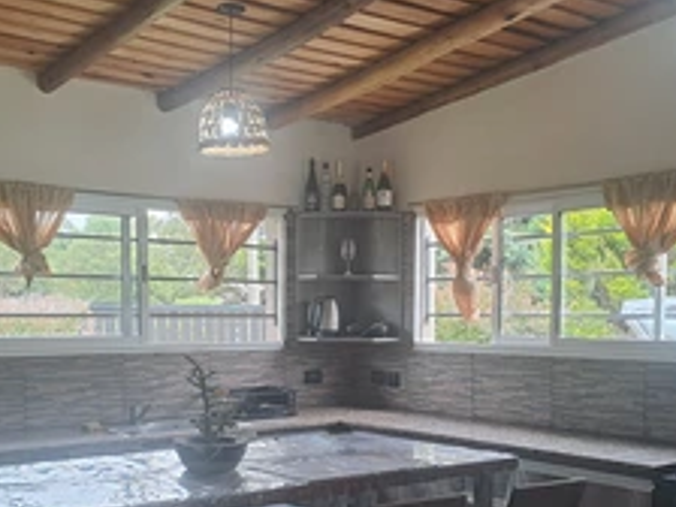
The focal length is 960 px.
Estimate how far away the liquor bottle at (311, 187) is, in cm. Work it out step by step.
Edges: (312, 158), (312, 211)
True span ≈ 31.0 cm
Apparent span = 211 - 158 = 53 px
Distance from the camera = focal length × true span / apparent span = 960 × 31.0 / 53 = 561.5 cm
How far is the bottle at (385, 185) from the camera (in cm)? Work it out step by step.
Edges: (383, 162), (385, 209)
True span ≈ 27.5 cm
Apparent span = √((385 - 383)² + (209 - 162)²) = 47 px
Distance from the camera = focal length × true span / apparent span = 960 × 27.5 / 47 = 561.7 cm
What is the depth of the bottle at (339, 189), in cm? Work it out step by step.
Edges: (338, 161), (338, 211)
True span ≈ 29.9 cm
Apparent span = 211 - 161 = 50 px
Distance from the camera = focal length × true span / apparent span = 960 × 29.9 / 50 = 574.1 cm
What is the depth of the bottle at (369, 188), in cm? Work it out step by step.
Edges: (368, 166), (369, 210)
True span ≈ 25.8 cm
Apparent span = √((369 - 368)² + (210 - 166)²) = 44 px
Distance from the camera = focal length × true span / apparent span = 960 × 25.8 / 44 = 562.9 cm
